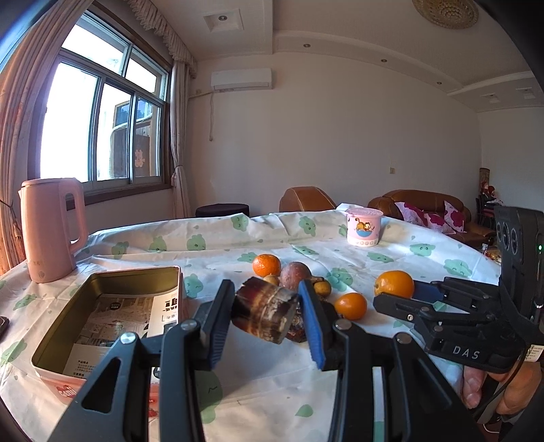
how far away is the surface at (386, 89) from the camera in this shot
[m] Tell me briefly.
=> Estimated at 2.1 metres.
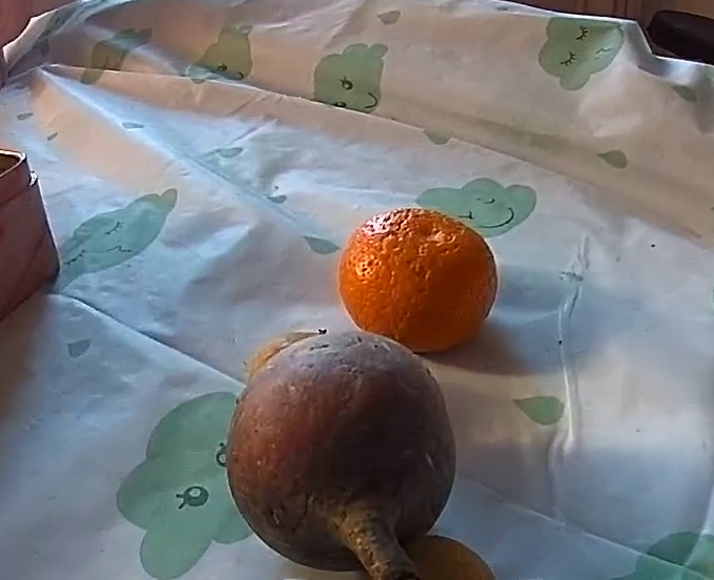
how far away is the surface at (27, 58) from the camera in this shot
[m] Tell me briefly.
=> Estimated at 0.5 metres.
